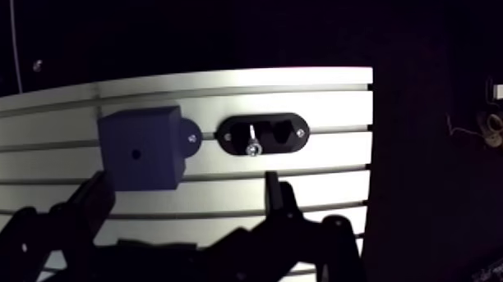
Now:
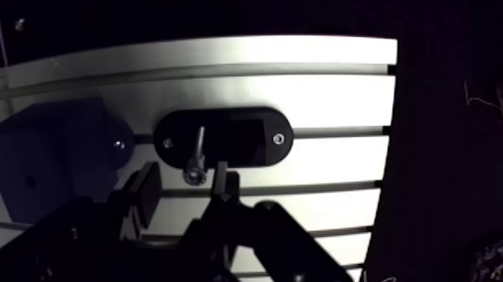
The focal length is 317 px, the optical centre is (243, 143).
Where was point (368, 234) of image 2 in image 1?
[365, 208]
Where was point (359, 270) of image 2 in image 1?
[361, 240]
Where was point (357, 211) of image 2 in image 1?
[354, 188]
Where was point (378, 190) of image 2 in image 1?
[368, 172]
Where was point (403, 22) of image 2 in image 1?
[387, 64]
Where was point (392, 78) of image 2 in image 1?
[370, 92]
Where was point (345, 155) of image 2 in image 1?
[343, 145]
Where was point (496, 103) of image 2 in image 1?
[478, 131]
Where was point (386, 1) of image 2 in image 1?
[371, 46]
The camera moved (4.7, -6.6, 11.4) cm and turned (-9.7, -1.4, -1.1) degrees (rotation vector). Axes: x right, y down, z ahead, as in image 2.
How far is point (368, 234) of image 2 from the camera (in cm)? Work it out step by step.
Match in image 1: (365, 208)
Lens distortion: too large to triangulate
Depth by eye ≈ 27.9 cm
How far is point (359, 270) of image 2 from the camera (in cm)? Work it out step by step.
Match in image 1: (361, 240)
Lens distortion: too large to triangulate
Depth by eye ≈ 29.7 cm
